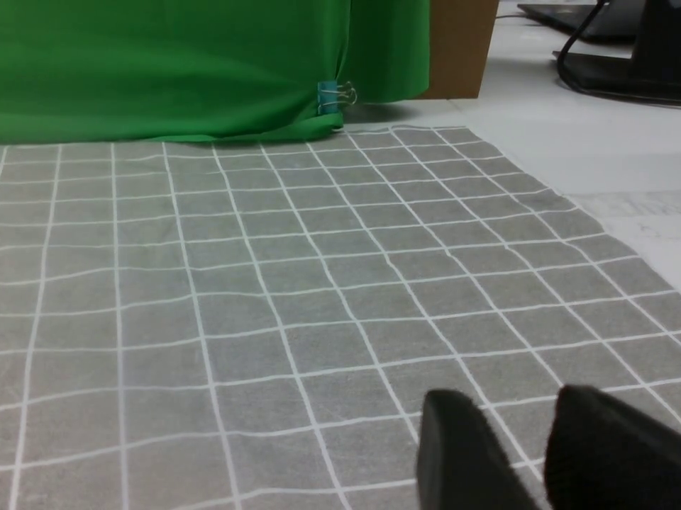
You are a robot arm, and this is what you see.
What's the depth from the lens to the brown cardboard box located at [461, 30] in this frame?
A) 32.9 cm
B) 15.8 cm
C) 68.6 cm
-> C
